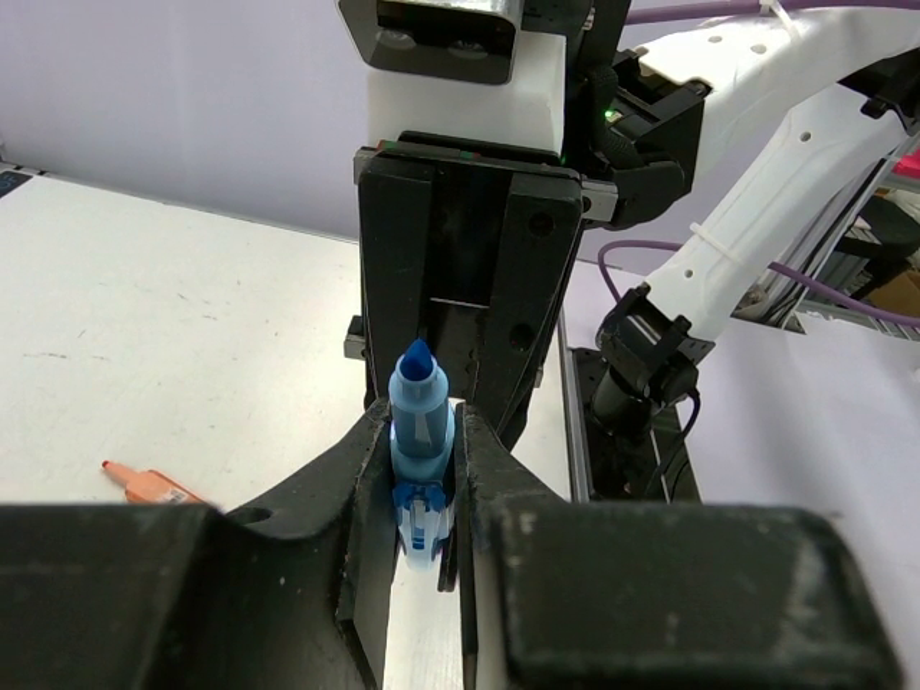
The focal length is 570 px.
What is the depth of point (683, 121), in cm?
26.0
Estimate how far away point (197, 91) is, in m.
0.663
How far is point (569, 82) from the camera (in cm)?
23.2
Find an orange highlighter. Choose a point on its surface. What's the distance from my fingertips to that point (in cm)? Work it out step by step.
Where the fingertips would meet: at (428, 413), depth ≈ 14.9 cm
Orange highlighter: at (145, 488), depth ≈ 40.8 cm
Ahead = object depth - fingertip depth = 40.8 - 14.9 = 25.9 cm
Right of the fingertips ≈ -21.6 cm
Down from the fingertips ≈ 8.4 cm
Total distance = sqrt(ahead^2 + right^2 + down^2) = sqrt(25.9^2 + (-21.6)^2 + 8.4^2) = 34.8 cm
